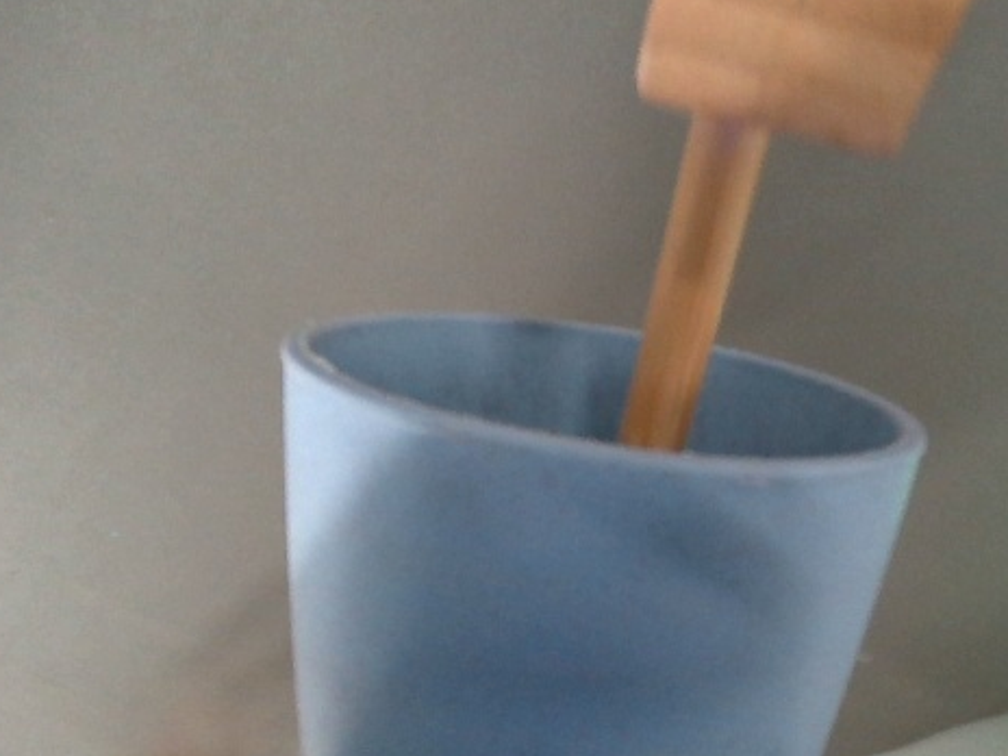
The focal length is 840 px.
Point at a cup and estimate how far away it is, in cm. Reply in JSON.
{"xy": [578, 644], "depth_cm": 8.1}
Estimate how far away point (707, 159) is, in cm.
10.2
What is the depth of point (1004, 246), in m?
0.454
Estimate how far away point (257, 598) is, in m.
0.852
